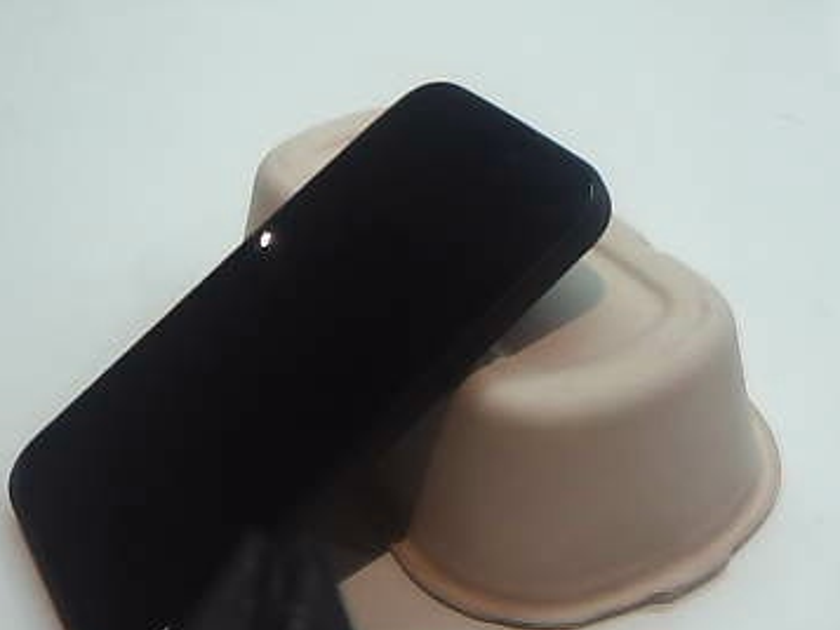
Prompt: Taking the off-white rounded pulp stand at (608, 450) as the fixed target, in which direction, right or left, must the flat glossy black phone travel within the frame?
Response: right

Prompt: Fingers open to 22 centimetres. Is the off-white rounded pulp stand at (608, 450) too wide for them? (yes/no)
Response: no

